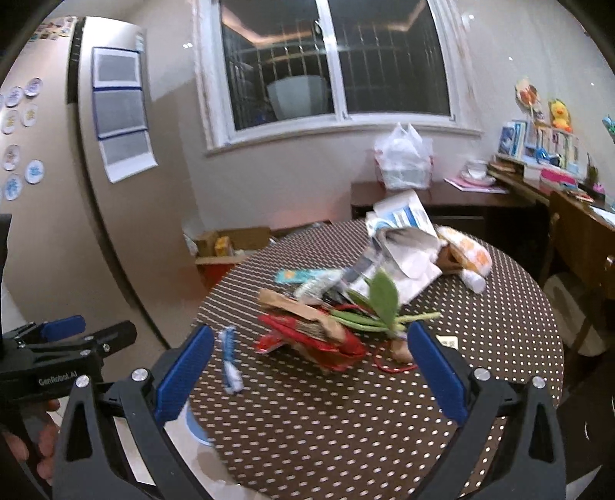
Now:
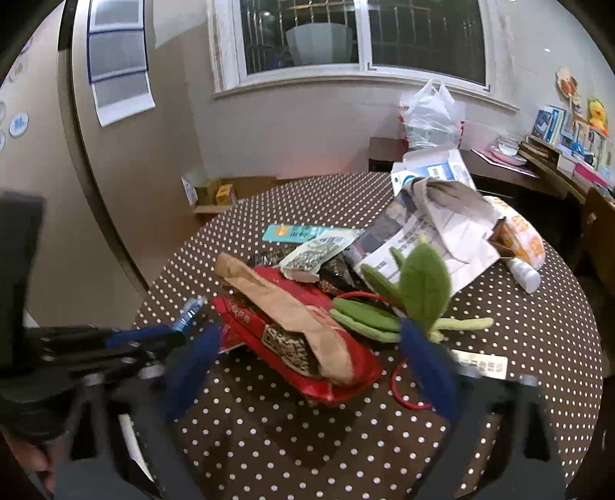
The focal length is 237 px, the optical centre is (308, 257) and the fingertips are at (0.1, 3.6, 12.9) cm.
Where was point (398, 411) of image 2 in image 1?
[381, 375]
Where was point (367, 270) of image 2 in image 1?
[351, 292]
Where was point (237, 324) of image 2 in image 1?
[279, 324]
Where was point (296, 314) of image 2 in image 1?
[313, 313]
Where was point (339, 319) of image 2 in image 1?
[336, 319]
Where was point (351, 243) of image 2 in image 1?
[340, 278]
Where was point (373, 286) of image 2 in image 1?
[355, 302]
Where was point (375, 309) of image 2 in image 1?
[358, 315]
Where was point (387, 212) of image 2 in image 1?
[364, 254]
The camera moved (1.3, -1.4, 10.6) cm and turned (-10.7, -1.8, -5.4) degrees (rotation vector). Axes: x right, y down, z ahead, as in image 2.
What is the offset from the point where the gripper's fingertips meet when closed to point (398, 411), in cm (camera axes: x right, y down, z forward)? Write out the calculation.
In image 1: (381, 375)
Lens distortion: too large to triangulate
Depth ≈ 12.1 cm
Right of the camera ≈ 5.8 cm
Down from the camera ≈ 10.0 cm
From the fingertips = (right, down, depth) - fingertips = (5.8, 10.0, 12.1) - (0.1, 3.6, 12.9) = (5.7, 6.4, -0.8) cm
Between the fingers? no
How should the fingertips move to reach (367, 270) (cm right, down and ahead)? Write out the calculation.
In image 1: (351, 292)
Lens distortion: small
Without the rotation = (351, 292) rotated by (10.7, 1.8, 5.4) degrees = (357, 252)
Disparity in y = 252 - 270 = -18 px
Pixels from centre = 252 - 257 = -5 px
Depth = (focal length * move down - pixels from centre * move ahead) / disparity = (237 * (-1.4) - (-5) * 10.6) / (-18) = (-331.8 - (-53)) / (-18) = -278.8 / (-18) = 15.5 cm
Right of the camera = (x - centre x) * depth / focal length = (367 - 308) * 15.5 / 237 = 3.9 cm
Down from the camera = (y - centre y) * depth / focal length = (270 - 257) * 15.5 / 237 = 0.9 cm
From the fingertips = (right, down, depth) - fingertips = (3.9, 0.9, 15.5) - (0.1, 3.6, 12.9) = (3.8, -2.7, 2.6) cm
Between the fingers? no
